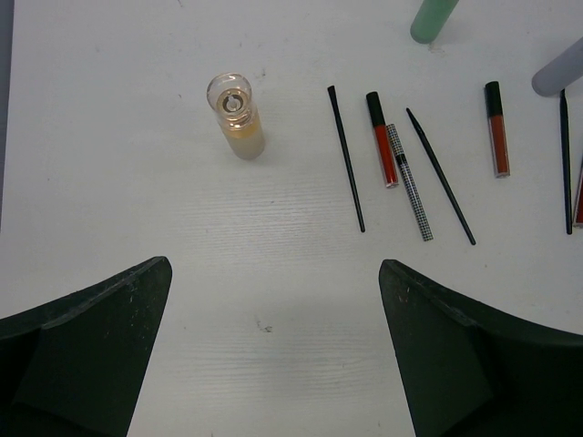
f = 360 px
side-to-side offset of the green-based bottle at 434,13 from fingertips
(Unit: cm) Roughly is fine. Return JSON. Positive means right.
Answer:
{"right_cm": 15}
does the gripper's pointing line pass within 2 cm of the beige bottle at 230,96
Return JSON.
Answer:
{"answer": false}
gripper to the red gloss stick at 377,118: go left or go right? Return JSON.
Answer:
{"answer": "right"}
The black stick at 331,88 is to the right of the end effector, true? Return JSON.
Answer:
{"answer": true}
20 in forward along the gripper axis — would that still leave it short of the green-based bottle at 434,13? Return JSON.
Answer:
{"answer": false}
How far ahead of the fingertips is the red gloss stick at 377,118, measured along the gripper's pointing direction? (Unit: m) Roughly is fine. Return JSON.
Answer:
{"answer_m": 0.24}
